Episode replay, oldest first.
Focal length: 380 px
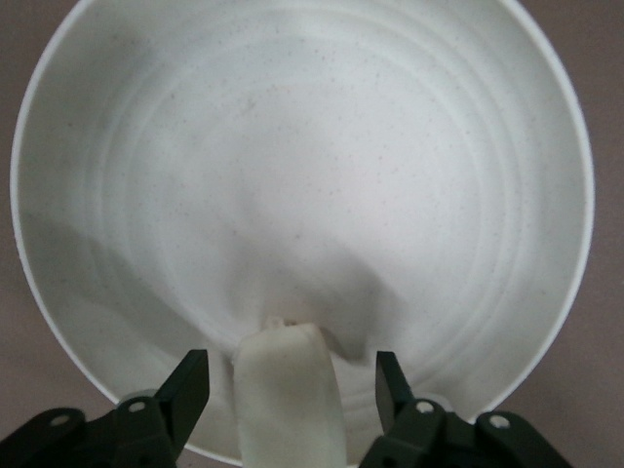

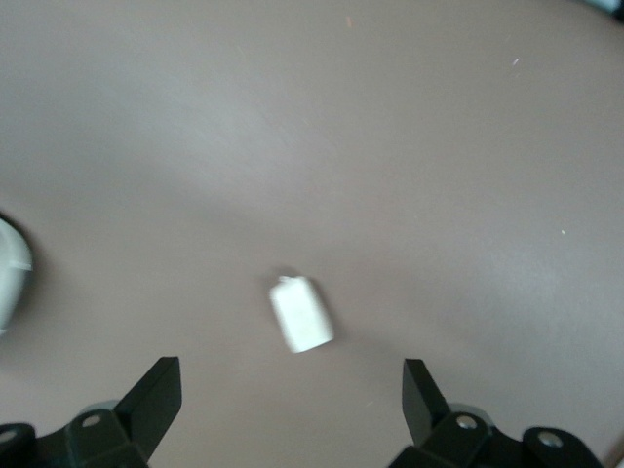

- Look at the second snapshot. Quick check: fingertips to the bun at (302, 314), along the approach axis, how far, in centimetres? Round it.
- 20 centimetres
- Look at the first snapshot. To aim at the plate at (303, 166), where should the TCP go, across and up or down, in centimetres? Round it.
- right 1 centimetre, up 9 centimetres
